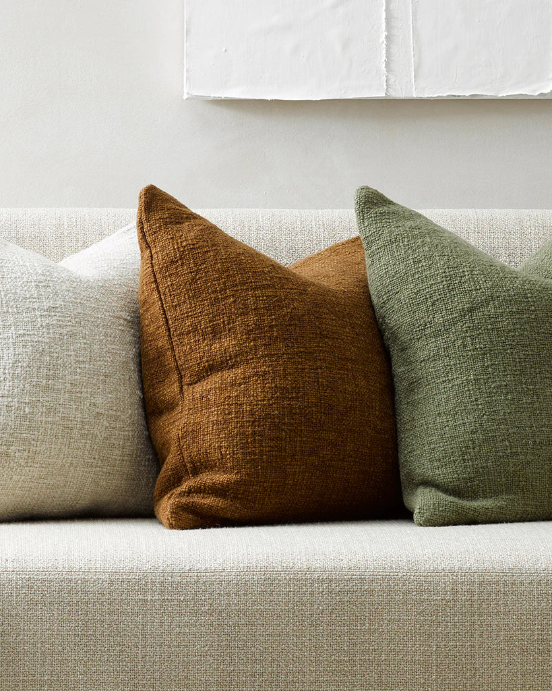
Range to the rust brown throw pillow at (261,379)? Approximately 1.55m.
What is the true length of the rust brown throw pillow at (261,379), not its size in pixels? Approximately 0.53m.
